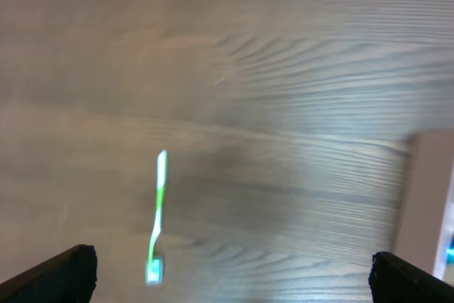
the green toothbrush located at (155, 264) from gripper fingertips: 364 millimeters
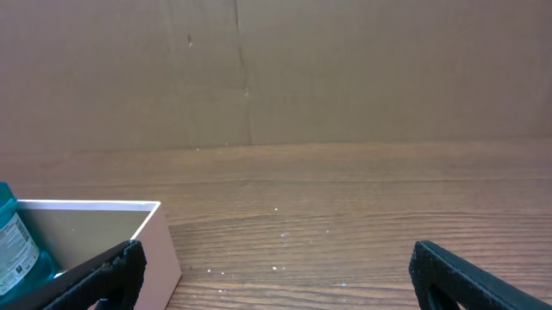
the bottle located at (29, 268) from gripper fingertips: 327 millimeters
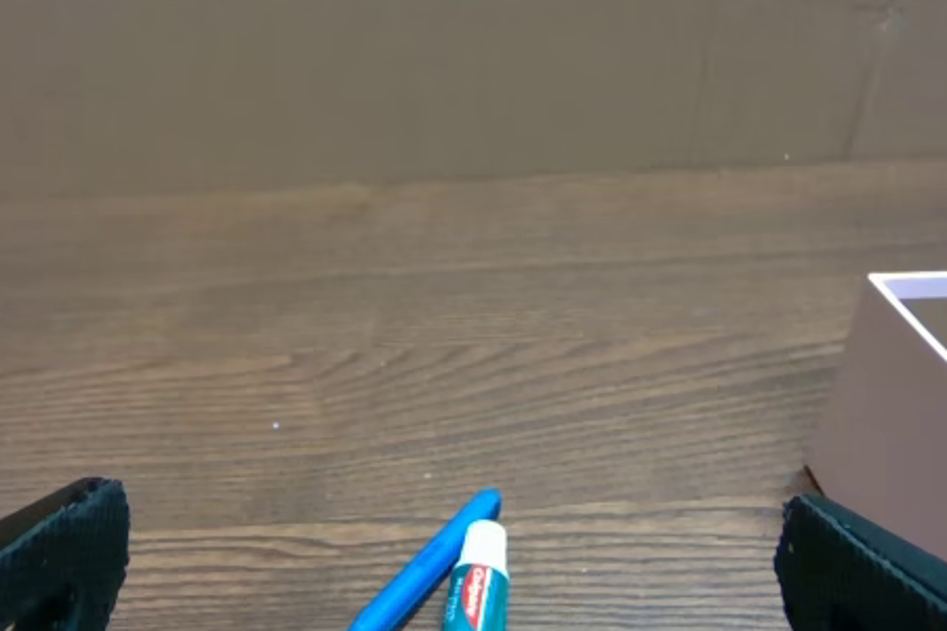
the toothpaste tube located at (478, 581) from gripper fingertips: 167 millimeters
